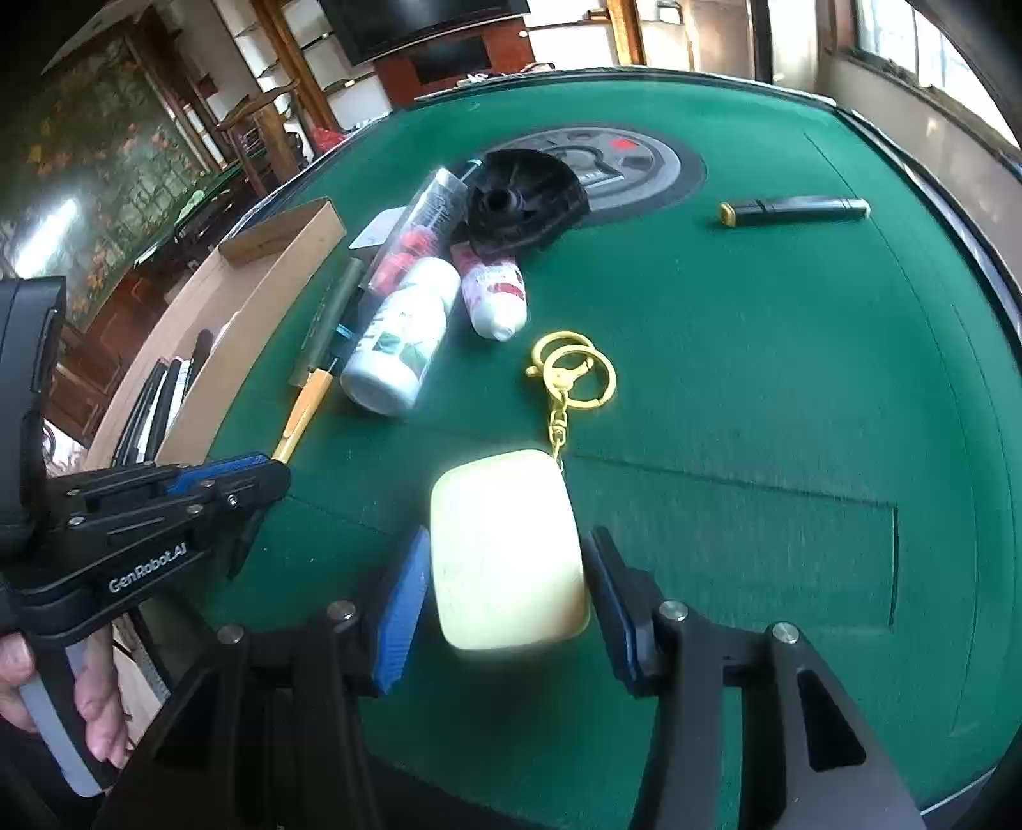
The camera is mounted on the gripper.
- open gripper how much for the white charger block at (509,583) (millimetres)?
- 40 mm.
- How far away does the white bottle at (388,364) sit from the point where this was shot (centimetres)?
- 13.9 cm.
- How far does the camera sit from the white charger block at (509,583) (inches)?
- 3.8 in.
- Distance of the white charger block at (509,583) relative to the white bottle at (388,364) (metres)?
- 0.088 m.
